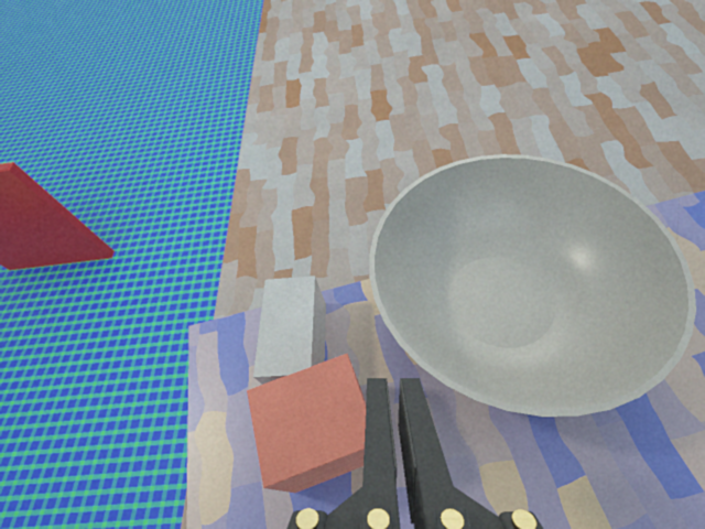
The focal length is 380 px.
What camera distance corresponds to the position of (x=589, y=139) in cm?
32.7

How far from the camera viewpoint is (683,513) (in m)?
0.186

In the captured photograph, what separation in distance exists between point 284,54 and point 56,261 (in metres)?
1.474

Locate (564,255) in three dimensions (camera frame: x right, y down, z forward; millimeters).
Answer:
(141, -6, 256)

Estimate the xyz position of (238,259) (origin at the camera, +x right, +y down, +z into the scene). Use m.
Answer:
(-0.090, -0.004, 0.304)

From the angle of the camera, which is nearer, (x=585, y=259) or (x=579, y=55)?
(x=585, y=259)

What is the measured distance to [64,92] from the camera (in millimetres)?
2194

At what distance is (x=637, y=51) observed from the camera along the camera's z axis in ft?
1.257

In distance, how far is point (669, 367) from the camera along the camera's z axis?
17.3 centimetres

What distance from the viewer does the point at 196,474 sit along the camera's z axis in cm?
22.2

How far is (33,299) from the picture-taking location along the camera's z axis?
55.68 inches

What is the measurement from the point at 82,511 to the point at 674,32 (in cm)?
150.2

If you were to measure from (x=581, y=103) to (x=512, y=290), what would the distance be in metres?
0.218

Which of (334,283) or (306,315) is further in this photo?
(334,283)

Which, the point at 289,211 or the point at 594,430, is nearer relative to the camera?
the point at 594,430

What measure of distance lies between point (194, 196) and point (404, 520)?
1616mm

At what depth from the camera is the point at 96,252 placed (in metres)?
1.435

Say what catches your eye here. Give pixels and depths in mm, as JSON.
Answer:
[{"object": "block", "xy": [308, 425], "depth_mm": 176}, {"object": "bowl", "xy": [532, 285], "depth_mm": 255}]
